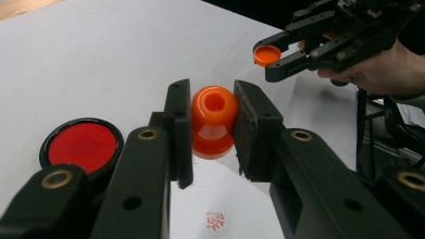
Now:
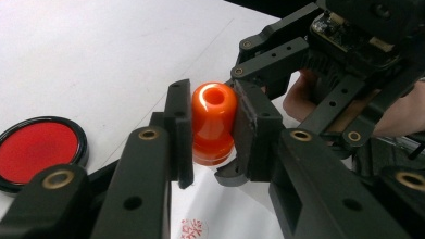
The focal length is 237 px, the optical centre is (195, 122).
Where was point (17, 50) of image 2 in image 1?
[56, 57]
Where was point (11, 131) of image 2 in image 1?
[59, 130]
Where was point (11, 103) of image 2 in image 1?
[54, 105]
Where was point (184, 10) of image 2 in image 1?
[202, 22]
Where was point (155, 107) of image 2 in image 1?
hidden
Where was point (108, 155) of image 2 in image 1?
hidden
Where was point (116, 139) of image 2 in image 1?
hidden
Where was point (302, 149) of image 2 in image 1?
on the gripper
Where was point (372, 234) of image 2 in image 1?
on the gripper
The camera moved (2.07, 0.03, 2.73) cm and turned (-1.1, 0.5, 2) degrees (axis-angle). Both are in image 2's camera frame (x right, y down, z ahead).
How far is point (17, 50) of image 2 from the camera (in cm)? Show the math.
Match in image 1: (56, 57)
Lens distortion: small
Without the rotation = (56, 57) rotated by (1.1, -0.5, -2) degrees = (50, 57)
Parallax in x = 50 - 17 = 33 px
Pixels from centre = 50 - 195 = -145 px
Depth = (focal length · move right - pixels from centre · move ahead) / parallax = (237 · 2.07 - (-145) · 2.73) / 33 = (490.59 - (-395.85)) / 33 = 886.44 / 33 = 26.9 cm
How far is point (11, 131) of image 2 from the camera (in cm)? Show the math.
Match in image 1: (59, 130)
Lens distortion: small
Without the rotation = (59, 130) rotated by (1.1, -0.5, -2) degrees = (57, 130)
Parallax in x = 57 - 11 = 46 px
Pixels from centre = 57 - 195 = -138 px
Depth = (focal length · move right - pixels from centre · move ahead) / parallax = (237 · 2.07 - (-138) · 2.73) / 46 = (490.59 - (-376.74)) / 46 = 867.33 / 46 = 18.9 cm
